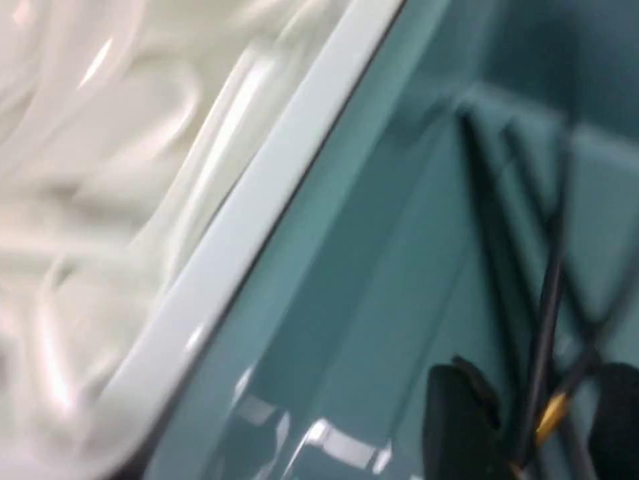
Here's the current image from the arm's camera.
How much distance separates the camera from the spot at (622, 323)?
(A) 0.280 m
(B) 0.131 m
(A)
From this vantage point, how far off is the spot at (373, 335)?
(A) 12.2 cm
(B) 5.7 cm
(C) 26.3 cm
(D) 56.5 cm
(C)
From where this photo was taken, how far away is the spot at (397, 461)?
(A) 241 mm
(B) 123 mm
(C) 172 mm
(A)
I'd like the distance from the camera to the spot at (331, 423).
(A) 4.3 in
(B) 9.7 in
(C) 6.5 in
(B)
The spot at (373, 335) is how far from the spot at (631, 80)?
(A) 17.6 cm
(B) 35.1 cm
(A)
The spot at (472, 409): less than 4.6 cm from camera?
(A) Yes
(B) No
(B)
